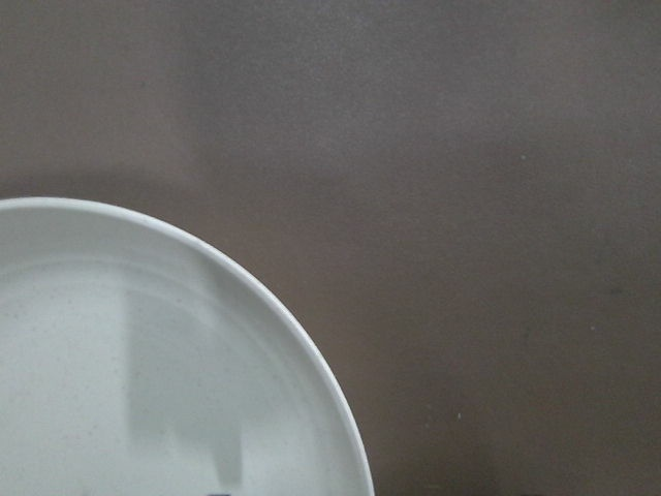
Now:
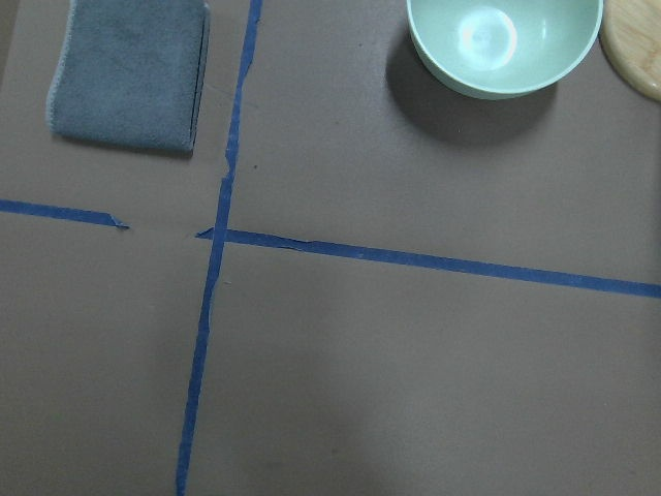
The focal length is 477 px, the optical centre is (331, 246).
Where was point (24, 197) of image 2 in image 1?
out of view
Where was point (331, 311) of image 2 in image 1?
out of view
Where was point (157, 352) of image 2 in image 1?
out of view
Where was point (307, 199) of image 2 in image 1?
out of view
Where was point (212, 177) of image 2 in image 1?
out of view
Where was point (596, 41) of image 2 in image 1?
out of view
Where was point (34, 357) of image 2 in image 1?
out of view
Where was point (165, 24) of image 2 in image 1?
out of view
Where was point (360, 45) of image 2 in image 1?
out of view
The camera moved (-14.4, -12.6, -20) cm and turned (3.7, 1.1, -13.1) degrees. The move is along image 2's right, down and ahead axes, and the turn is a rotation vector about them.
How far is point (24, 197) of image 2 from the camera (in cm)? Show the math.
Same point in image 1: out of view, so can't triangulate
Depth ≈ 38.7 cm
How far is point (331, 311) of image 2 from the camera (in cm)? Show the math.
Same point in image 1: out of view, so can't triangulate
Depth ≈ 37.5 cm
